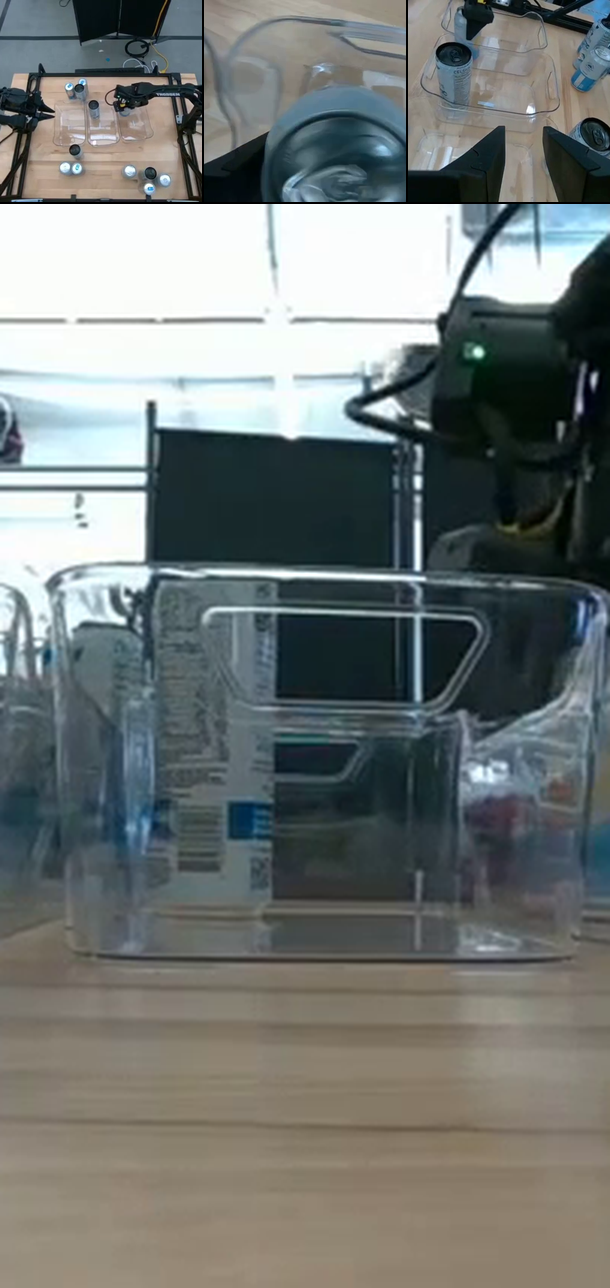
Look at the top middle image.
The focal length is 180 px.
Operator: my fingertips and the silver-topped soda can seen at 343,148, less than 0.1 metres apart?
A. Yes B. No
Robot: A
